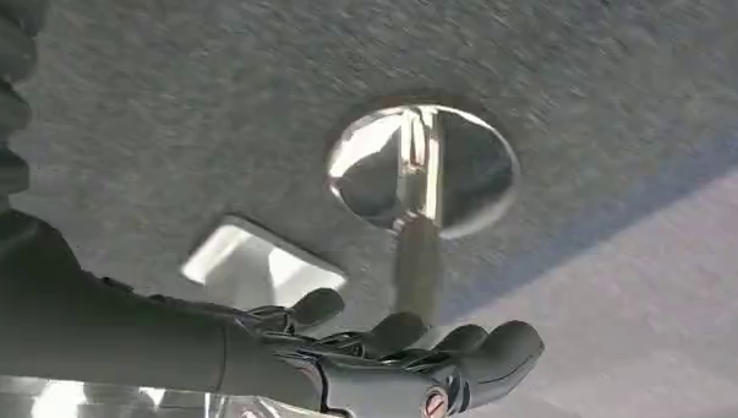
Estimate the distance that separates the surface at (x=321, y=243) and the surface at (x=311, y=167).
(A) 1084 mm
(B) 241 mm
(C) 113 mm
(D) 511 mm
(B)

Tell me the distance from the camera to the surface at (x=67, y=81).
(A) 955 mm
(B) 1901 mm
(A)

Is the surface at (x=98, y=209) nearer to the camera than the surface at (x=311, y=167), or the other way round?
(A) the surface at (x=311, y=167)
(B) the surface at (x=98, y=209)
(A)

